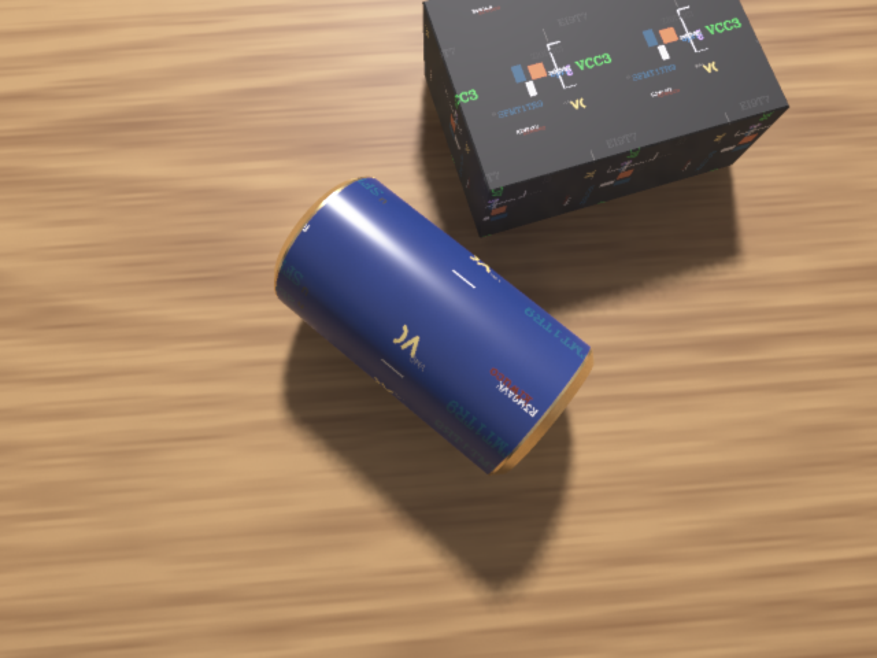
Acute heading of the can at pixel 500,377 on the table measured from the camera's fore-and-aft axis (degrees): 53
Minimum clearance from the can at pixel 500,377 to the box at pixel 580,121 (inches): 0.8
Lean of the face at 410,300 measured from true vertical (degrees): 83
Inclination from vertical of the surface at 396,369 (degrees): 38
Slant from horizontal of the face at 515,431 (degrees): 29
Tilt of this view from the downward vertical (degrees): 12
